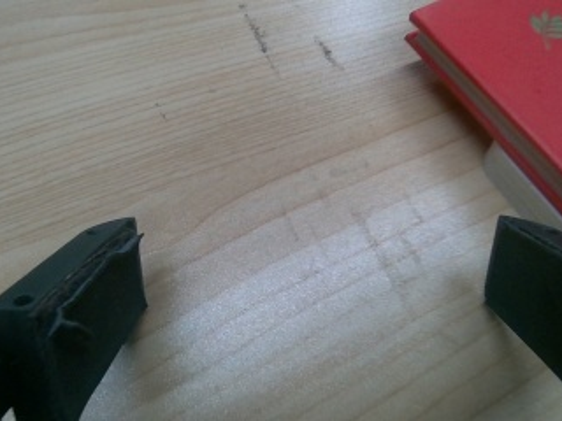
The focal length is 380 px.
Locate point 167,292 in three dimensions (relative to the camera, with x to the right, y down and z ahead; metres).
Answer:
(-0.030, 0.022, 0.100)

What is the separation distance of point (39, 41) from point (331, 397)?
0.159m

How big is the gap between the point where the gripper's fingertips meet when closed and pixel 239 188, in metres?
0.024

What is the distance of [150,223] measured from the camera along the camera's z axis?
10.9 cm

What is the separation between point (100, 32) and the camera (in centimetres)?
14.4

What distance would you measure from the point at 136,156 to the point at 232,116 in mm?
34

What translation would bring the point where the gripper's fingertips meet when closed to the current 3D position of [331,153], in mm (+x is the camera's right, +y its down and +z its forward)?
(9, -25, 6)

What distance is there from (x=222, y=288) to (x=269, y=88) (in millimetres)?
71

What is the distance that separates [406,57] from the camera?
140mm

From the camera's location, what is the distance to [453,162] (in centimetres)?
11.9

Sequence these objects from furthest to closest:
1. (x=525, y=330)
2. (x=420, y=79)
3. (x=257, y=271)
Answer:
1. (x=420, y=79)
2. (x=257, y=271)
3. (x=525, y=330)

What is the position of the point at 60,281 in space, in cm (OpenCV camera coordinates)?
(-3.6, 1.2, 6.1)

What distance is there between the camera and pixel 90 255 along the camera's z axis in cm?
6.8

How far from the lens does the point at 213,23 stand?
0.483 ft

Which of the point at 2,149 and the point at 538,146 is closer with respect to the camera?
the point at 538,146

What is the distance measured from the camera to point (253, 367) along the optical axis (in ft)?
0.302

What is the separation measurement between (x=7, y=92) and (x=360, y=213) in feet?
0.419

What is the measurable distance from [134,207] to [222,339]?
0.047 metres

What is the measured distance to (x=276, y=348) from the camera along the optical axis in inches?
3.70

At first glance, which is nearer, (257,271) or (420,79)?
(257,271)

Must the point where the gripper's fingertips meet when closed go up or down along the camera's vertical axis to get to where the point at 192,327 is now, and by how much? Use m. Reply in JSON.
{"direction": "down", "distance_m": 0.022}

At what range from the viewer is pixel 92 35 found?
144 mm

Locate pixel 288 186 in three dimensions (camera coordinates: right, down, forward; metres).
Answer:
(0.002, -0.007, 0.115)

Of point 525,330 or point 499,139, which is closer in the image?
point 525,330

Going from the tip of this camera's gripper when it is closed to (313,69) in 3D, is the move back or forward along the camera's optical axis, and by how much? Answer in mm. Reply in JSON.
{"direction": "forward", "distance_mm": 23}

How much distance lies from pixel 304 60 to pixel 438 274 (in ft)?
0.285

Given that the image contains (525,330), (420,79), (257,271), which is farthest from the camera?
(420,79)
